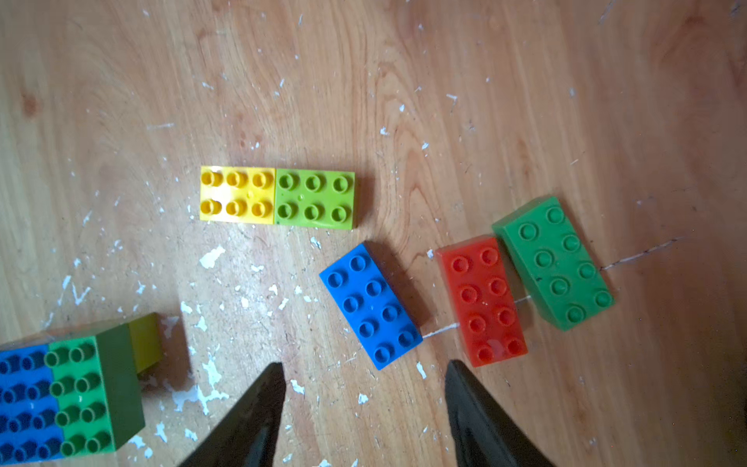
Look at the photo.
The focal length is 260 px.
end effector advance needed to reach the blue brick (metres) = 0.058
